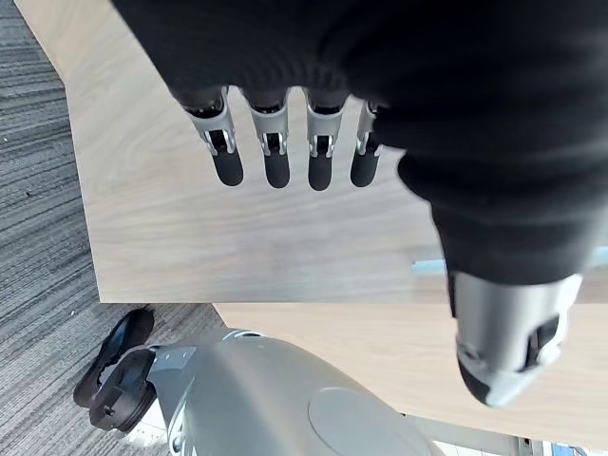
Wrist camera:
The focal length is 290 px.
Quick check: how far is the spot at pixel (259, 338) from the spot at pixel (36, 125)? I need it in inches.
About 24.9 inches
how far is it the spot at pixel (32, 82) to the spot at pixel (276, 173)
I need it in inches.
About 26.4 inches
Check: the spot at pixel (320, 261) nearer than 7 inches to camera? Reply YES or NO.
NO
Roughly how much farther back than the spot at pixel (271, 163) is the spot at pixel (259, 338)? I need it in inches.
About 2.1 inches
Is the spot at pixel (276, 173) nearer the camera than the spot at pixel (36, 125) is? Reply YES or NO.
YES
